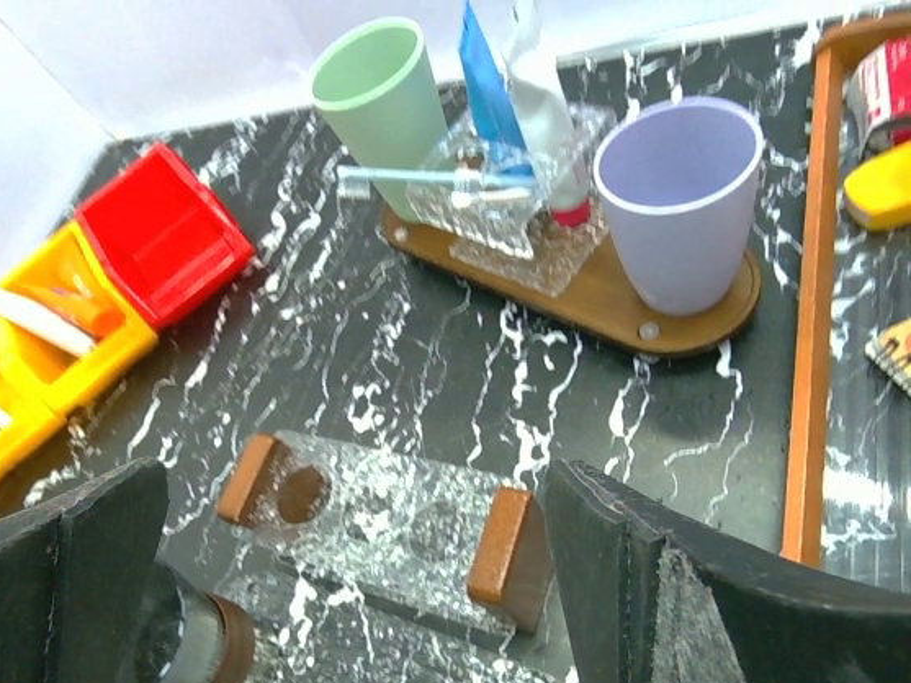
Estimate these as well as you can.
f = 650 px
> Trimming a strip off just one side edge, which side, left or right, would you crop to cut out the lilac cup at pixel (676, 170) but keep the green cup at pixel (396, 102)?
right
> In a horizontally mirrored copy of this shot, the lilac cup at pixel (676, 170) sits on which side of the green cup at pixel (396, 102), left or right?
left
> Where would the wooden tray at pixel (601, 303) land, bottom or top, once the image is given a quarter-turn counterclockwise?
top
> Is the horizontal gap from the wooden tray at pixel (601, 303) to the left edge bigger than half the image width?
yes
